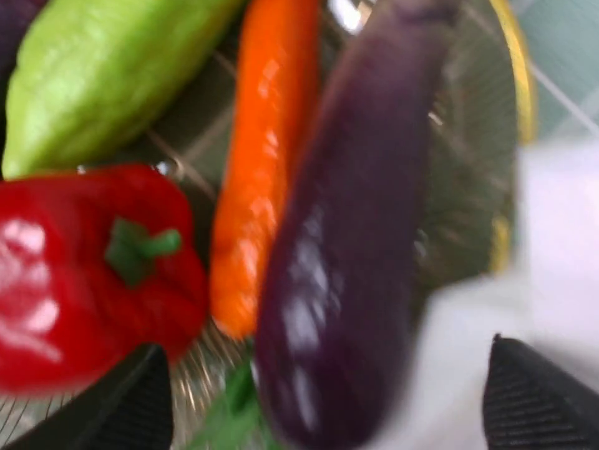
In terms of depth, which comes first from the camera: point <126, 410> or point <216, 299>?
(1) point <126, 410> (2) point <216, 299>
(1) point <126, 410>
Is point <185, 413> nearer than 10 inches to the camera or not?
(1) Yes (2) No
(1) Yes
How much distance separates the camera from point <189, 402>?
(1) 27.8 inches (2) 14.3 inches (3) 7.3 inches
(3) 7.3 inches
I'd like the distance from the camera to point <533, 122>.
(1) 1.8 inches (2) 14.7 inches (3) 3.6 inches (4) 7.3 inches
(4) 7.3 inches
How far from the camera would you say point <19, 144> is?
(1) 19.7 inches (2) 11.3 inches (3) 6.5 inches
(3) 6.5 inches
